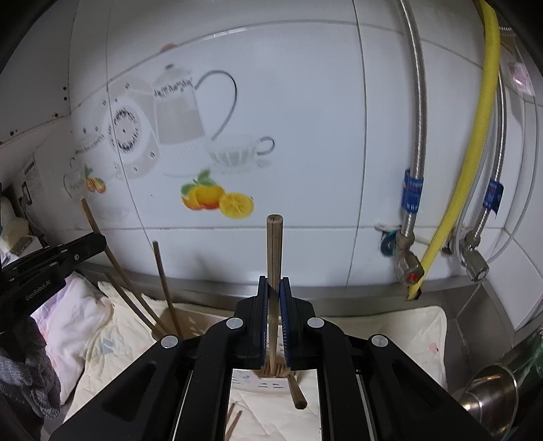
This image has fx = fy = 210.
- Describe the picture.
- A black gripper holds a thin wooden stick upright over a light-coloured container with other sticks in it, in front of white tiles decorated with fruit and a jug, with a yellow pipe and metal hoses on the right.
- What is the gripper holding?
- A thin wooden stick
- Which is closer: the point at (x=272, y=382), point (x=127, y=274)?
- The point at (x=272, y=382)
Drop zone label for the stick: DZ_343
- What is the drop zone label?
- DZ_343
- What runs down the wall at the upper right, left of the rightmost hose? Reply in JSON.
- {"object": "yellow pipe"}
